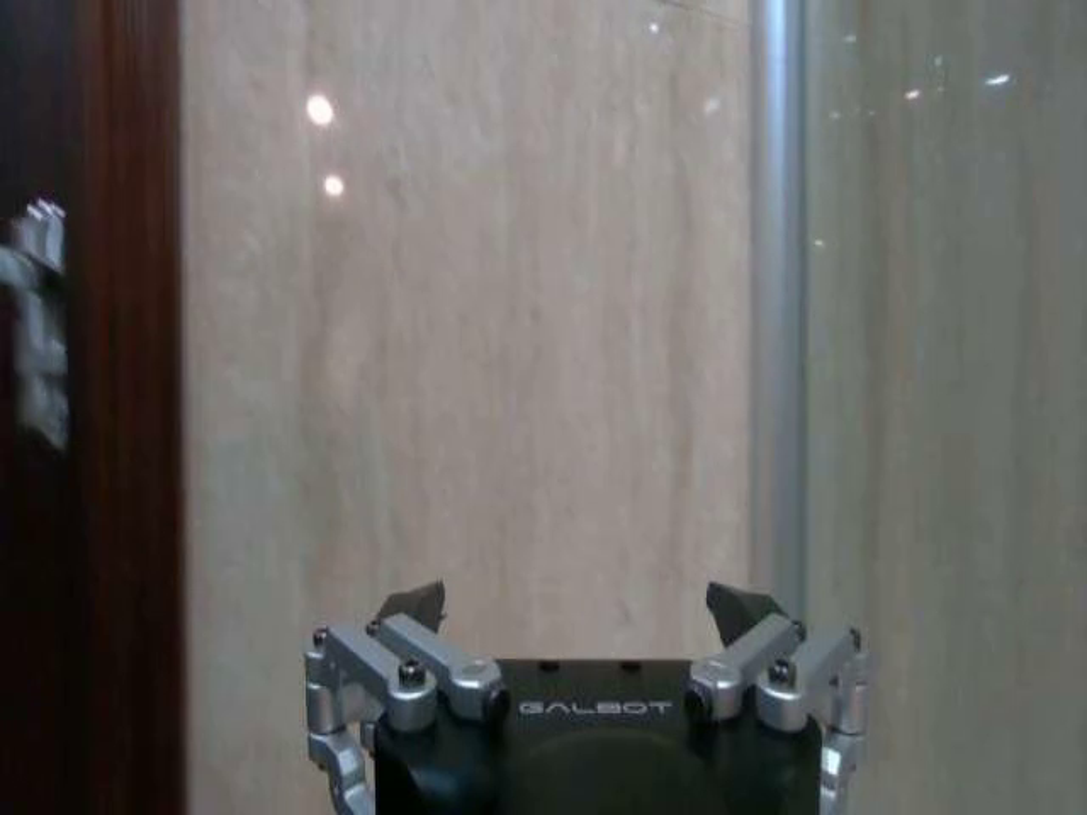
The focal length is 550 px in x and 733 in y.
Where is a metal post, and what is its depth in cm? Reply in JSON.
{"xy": [777, 289], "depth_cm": 54.5}
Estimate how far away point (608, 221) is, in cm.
52.4
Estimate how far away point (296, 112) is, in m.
0.44
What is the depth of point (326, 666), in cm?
15.0
